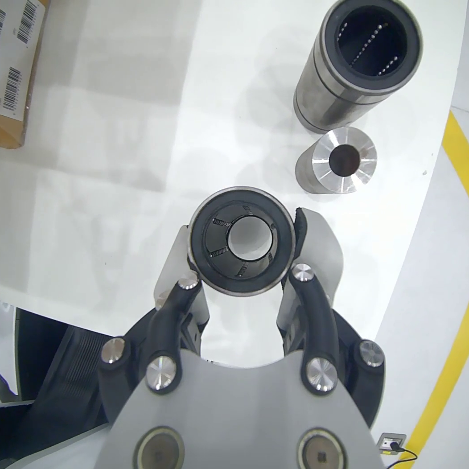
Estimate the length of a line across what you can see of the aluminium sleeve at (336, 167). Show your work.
Physical size ≈ 3.6 cm
Edges: (336, 128), (336, 193)
Size in the image = 193 − 128 = 65 px
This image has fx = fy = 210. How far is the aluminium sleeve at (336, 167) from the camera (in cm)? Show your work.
Distance from the camera = focal length × physical size ÷ size in the image = 210 × 3.6 ÷ 65 = 11.6 cm
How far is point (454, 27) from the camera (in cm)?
14.5
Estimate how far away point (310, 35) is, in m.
0.154
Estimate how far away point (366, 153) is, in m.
0.117
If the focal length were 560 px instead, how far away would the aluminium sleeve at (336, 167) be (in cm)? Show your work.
Distance from the camera = focal length × physical size ÷ size in the image = 560 × 3.6 ÷ 65 = 31.0 cm
